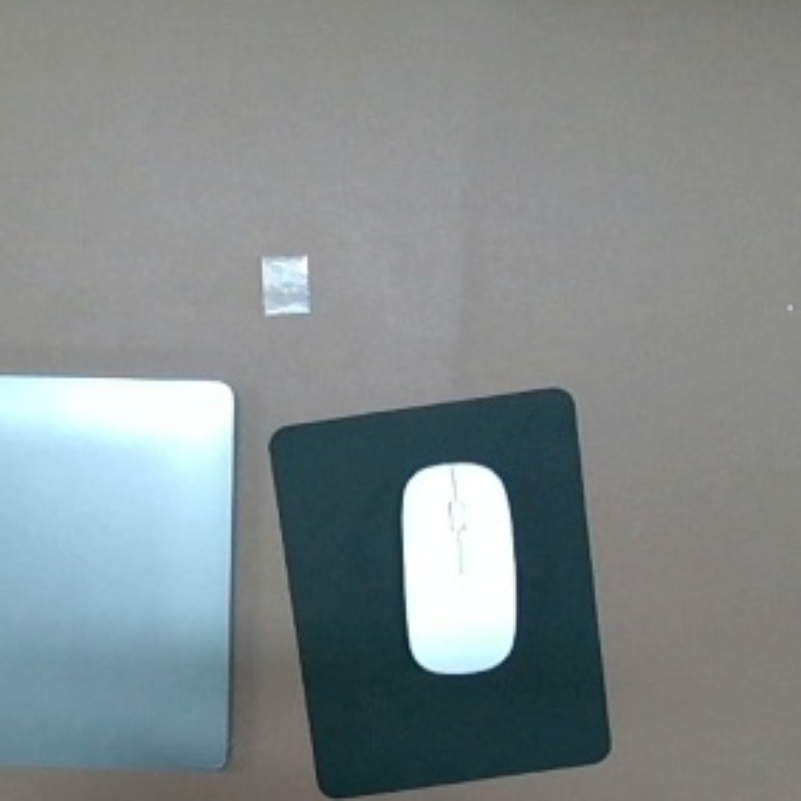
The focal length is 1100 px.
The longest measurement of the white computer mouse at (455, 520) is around 11.3 centimetres.
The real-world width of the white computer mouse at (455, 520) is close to 5.9 centimetres.
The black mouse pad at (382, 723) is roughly 16.1 centimetres across.
